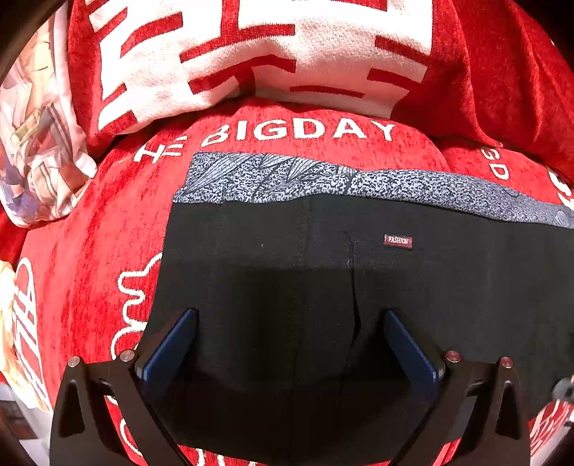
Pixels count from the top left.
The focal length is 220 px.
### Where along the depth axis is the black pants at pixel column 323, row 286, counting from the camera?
~10.6 centimetres

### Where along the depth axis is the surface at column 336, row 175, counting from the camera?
~12.2 centimetres

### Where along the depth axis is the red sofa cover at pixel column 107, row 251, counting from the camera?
~14.3 centimetres

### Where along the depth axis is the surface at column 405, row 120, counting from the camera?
~20.4 centimetres

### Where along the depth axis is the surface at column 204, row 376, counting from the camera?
~9.5 centimetres

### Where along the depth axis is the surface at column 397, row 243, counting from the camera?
~11.3 centimetres

